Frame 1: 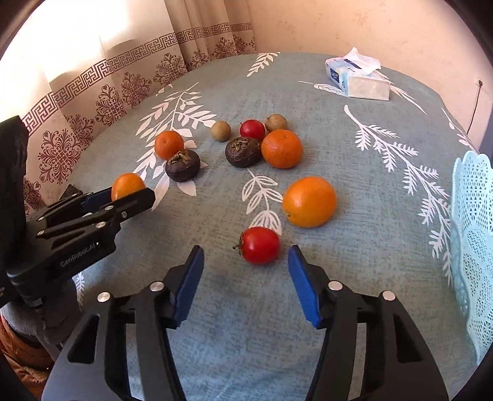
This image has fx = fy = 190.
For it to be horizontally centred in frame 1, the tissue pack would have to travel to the left.
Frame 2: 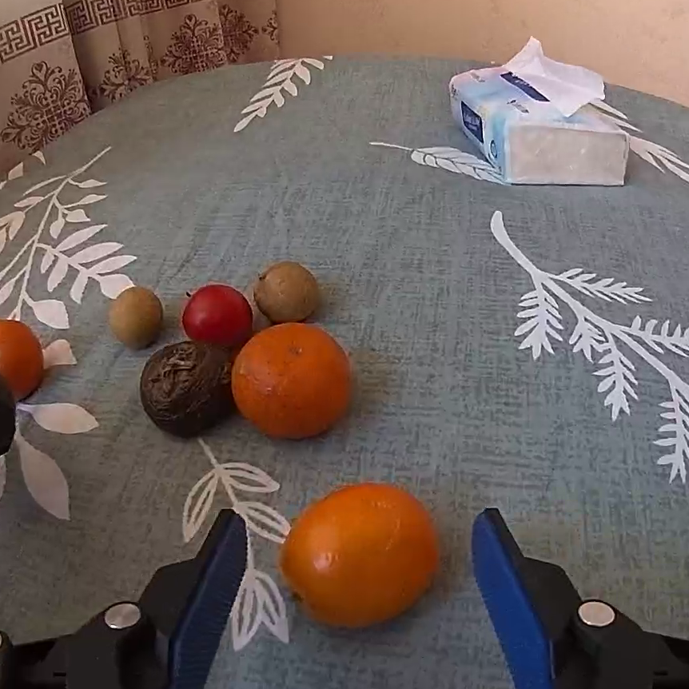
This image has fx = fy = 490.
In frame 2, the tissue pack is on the right.
